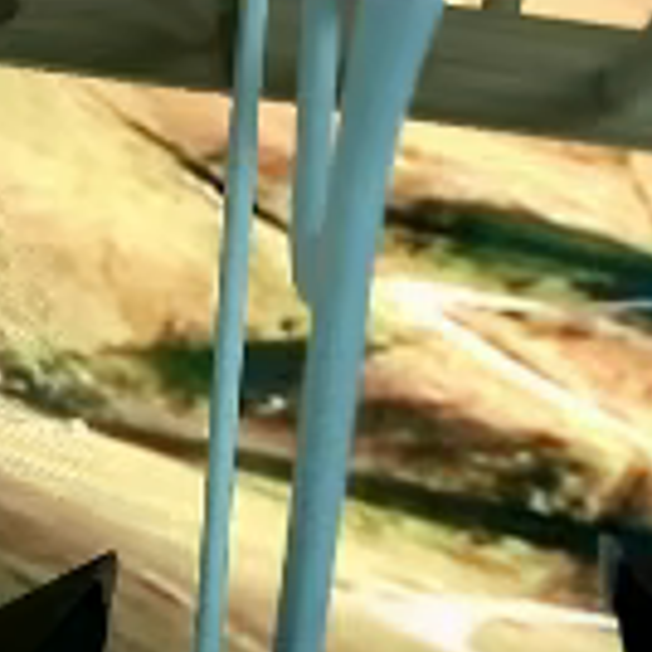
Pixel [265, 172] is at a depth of 22.7 cm.
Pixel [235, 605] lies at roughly 22.8 cm from the camera.
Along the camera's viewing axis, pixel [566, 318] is 22.6 cm out.
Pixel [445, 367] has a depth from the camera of 22.7 cm.
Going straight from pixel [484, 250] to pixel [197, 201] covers 5.6 cm.
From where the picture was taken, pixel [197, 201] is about 22.8 cm away.
